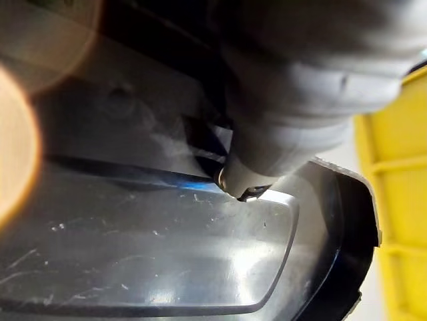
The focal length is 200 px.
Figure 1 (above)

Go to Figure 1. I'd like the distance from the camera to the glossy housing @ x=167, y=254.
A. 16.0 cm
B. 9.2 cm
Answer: A. 16.0 cm
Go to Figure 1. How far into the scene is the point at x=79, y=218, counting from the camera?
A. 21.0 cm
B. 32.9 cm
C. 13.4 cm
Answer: C. 13.4 cm
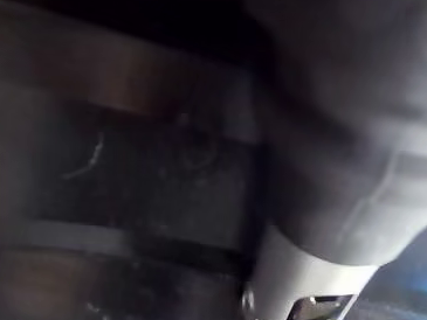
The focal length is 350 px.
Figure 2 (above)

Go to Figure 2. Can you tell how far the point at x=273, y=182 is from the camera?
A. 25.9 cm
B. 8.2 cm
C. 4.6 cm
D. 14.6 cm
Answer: B. 8.2 cm
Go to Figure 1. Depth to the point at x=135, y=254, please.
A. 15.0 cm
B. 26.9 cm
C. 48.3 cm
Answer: A. 15.0 cm
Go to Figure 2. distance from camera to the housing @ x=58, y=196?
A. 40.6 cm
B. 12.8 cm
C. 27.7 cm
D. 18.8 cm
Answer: B. 12.8 cm
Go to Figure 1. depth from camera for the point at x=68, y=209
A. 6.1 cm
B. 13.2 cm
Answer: B. 13.2 cm
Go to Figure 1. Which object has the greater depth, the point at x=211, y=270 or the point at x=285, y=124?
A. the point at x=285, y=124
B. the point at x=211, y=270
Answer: B. the point at x=211, y=270
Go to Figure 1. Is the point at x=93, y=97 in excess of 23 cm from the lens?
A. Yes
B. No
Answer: B. No
